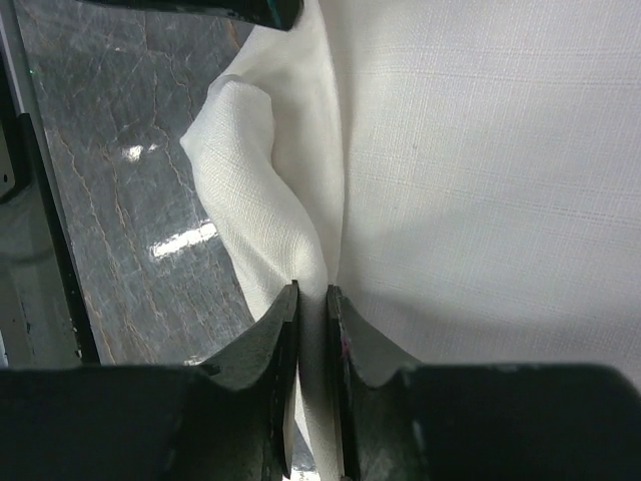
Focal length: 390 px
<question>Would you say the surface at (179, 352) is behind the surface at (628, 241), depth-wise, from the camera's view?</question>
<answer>Yes</answer>
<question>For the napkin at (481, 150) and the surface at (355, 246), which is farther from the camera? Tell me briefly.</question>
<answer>The surface at (355, 246), by depth.</answer>
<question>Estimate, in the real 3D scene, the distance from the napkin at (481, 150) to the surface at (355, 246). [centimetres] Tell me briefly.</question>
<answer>5.7 cm or so.</answer>
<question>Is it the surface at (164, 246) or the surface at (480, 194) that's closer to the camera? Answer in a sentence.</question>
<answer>The surface at (480, 194) is nearer.</answer>
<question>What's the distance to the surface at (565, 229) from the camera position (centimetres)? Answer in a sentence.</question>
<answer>The camera is 11.8 cm from the surface at (565, 229).</answer>
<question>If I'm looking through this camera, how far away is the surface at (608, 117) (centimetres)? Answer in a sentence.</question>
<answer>Its depth is about 11.0 cm.</answer>
